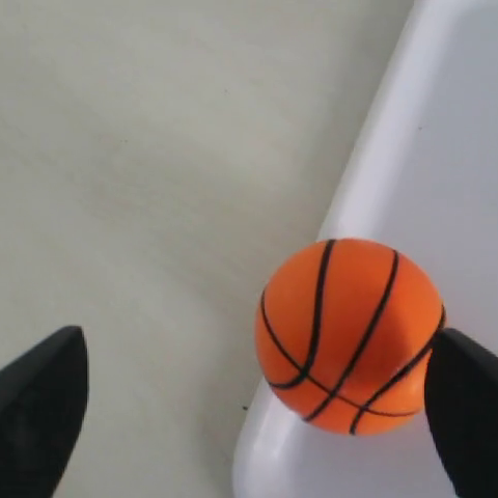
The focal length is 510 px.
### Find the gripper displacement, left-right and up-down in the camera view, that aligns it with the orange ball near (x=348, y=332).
It needs 0.022 m right and 0.001 m up.

